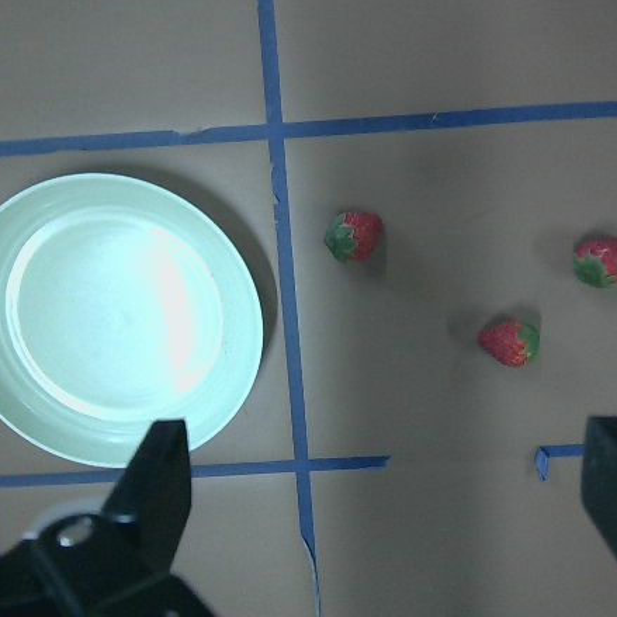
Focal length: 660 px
Question: Robot, how far are your fingertips from the plate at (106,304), in millimetres? Tell me briefly.
Answer: Straight-line range from the fingertips to the plate: 324 millimetres.

